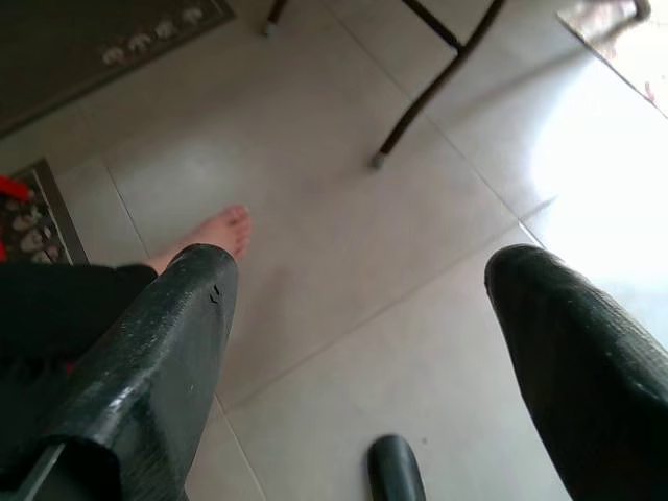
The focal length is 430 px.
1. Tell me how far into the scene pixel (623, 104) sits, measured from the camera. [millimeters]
783 mm
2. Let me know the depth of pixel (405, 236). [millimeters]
725 mm
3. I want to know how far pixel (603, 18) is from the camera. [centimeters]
85.5 cm
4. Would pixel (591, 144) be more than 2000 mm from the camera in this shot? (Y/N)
N
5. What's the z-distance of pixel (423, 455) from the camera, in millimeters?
607 mm
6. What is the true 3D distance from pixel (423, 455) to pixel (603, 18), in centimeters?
92.2 cm
